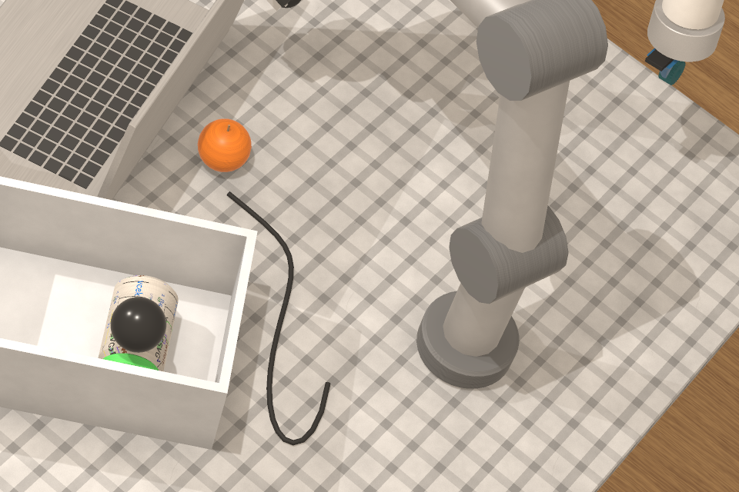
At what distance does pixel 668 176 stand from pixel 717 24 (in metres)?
0.27

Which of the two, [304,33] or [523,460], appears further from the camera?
[304,33]

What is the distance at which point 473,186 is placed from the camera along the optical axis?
239.1 cm

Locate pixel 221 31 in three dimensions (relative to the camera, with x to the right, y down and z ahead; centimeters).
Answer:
(-17.0, -24.7, 236.1)

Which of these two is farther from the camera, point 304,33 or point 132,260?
point 304,33

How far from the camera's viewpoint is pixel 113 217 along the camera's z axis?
2145 millimetres

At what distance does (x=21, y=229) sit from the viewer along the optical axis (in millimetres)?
2184

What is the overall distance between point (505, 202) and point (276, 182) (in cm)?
40.1

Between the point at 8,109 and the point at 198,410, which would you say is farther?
the point at 8,109

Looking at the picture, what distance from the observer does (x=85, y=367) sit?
6.657 feet

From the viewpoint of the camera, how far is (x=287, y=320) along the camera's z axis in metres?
2.24

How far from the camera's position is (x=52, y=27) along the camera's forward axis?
7.823 feet

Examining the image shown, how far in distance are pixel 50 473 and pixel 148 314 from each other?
7.62 inches

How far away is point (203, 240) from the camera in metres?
2.16

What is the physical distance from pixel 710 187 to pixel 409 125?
37.0cm

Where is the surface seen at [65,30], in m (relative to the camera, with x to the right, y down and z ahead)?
(-0.354, -0.251, 2.386)

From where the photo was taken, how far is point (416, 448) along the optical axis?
7.162 feet
